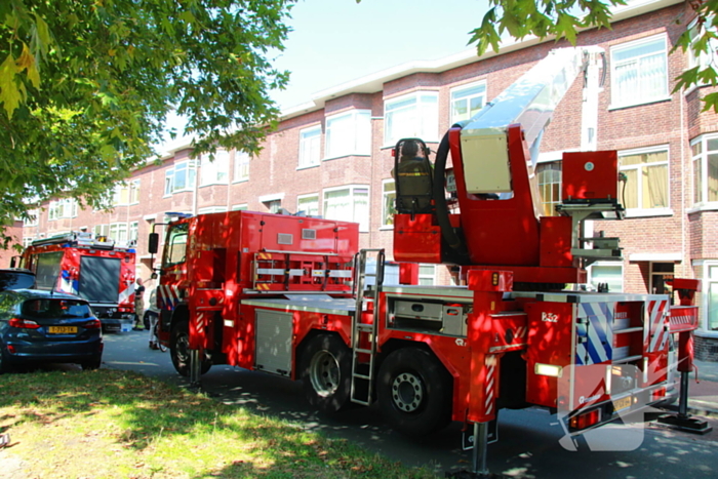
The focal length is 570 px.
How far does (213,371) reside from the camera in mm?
11086

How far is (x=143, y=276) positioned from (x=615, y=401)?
1391 inches

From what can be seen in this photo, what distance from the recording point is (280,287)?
9.20 m

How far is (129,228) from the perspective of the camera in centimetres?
4016

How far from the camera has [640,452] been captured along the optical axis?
636 cm

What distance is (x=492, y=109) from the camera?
6258 mm

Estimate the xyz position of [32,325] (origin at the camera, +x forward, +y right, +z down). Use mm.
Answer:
(9445, -5410, 1427)

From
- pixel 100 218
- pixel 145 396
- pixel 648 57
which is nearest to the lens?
pixel 145 396

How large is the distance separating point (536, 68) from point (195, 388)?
22.5 feet

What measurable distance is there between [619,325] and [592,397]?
977 millimetres

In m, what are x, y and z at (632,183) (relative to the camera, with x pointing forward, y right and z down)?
(16.09, 7.71, -1.59)

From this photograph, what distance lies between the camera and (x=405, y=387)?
6203 millimetres

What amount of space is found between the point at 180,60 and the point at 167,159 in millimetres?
29671

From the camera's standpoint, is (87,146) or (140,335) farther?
(140,335)

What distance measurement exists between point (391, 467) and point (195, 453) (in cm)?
185

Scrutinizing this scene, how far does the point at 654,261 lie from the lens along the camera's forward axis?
15.7 metres

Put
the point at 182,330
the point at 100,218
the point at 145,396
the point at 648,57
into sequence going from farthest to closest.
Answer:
the point at 100,218, the point at 648,57, the point at 182,330, the point at 145,396

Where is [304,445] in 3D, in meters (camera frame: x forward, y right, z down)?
(5.82, -0.56, 2.10)

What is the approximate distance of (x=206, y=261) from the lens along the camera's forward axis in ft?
30.6

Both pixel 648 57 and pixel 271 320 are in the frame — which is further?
pixel 648 57

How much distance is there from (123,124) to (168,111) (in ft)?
29.1

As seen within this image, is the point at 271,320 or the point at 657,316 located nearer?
the point at 657,316

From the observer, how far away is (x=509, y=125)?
18.9 ft
